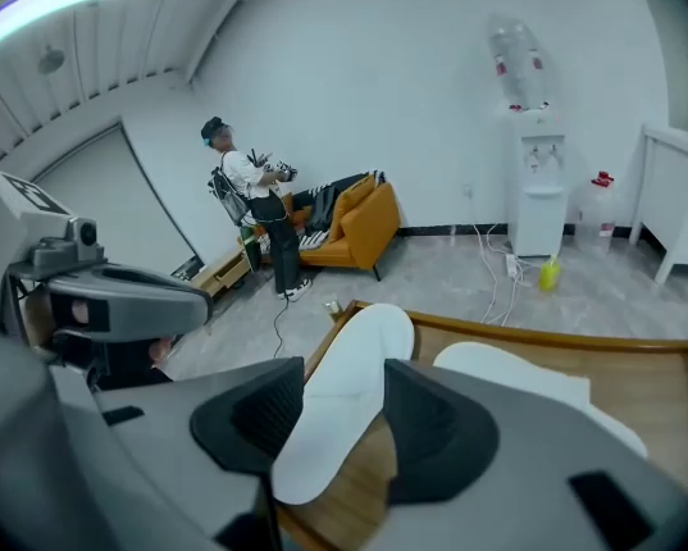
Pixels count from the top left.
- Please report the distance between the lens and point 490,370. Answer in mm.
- 157 mm
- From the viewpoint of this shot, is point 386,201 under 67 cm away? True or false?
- false
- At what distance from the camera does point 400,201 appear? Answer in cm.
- 153.4 cm
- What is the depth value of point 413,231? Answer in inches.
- 65.3 in
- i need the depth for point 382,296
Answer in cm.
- 127.0 cm
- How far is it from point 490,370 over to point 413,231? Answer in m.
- 1.652 m
